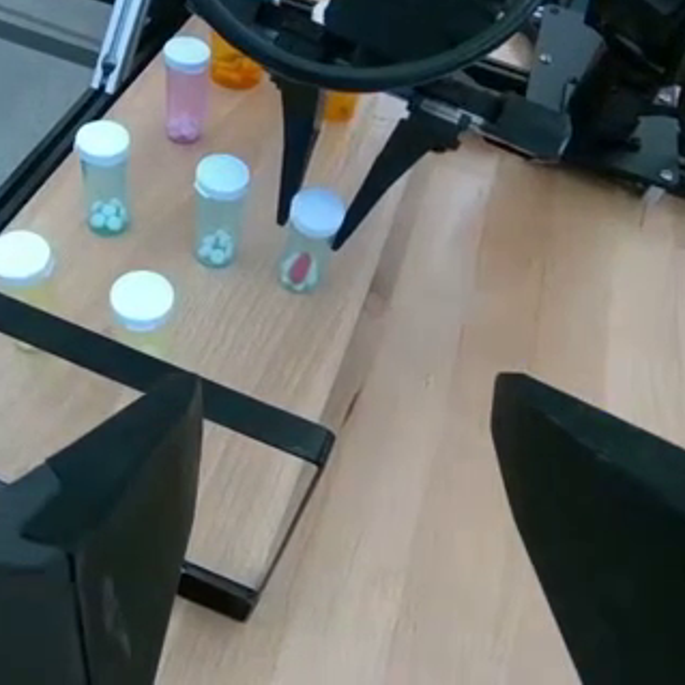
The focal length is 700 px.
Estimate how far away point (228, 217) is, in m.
0.356
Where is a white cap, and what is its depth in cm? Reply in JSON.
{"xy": [140, 295], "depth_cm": 29.1}
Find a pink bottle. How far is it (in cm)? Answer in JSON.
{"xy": [187, 50], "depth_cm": 39.9}
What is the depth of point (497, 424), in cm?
10.8
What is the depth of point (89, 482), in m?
0.071
